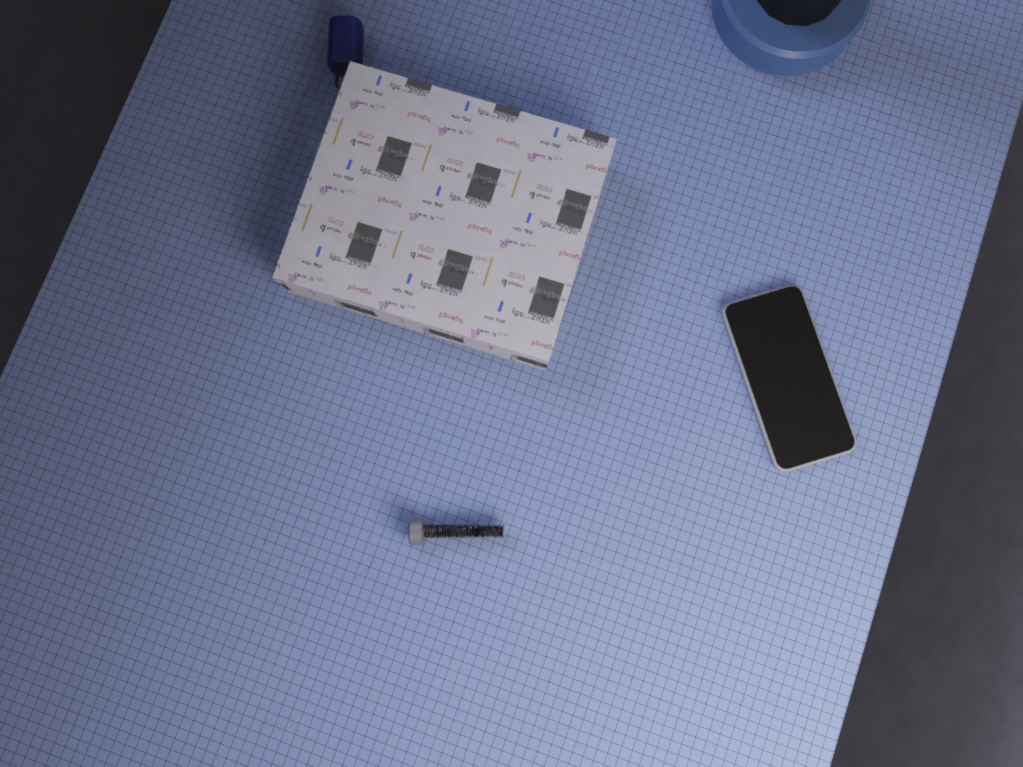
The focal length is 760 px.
- viewer distance to pixel [27, 64]: 54.8 cm
- the phone @ [787, 378] camera depth: 62.5 cm
- depth at the plug @ [344, 44]: 64.4 cm
